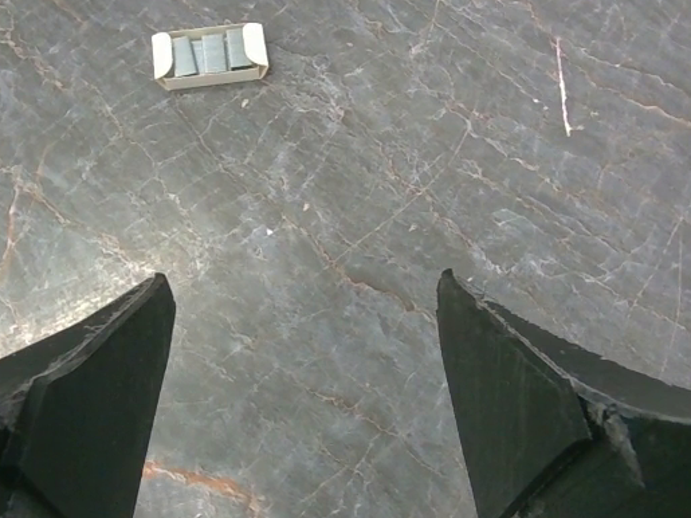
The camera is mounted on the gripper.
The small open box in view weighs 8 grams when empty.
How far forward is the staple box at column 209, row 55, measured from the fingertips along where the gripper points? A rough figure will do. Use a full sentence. The approach depth from the fingertips to the staple box at column 209, row 55 is about 20 centimeters.
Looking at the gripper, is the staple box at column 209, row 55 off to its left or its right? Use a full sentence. The staple box at column 209, row 55 is positioned to the gripper's left.
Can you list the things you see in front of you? A small open box with grey contents, and two dark gripper fingers
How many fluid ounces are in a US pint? 16 fluid ounces
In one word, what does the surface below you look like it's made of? Marble
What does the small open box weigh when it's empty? It weighs 8 grams when empty.
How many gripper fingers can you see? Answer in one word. Two
